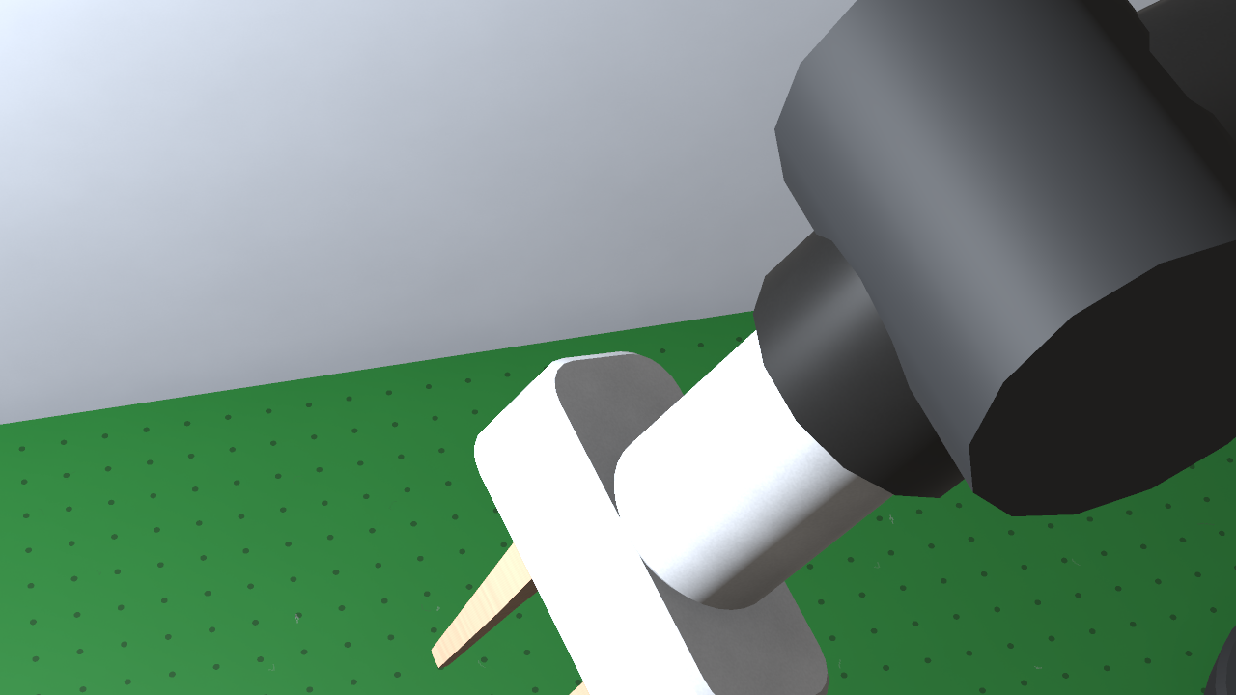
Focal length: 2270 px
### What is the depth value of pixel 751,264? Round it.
About 120 centimetres

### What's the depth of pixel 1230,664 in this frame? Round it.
About 106 centimetres

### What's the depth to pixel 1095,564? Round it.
About 114 centimetres

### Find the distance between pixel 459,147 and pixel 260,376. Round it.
About 19 centimetres

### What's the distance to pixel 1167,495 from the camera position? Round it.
About 117 centimetres

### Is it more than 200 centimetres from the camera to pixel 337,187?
No

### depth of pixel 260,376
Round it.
About 119 centimetres

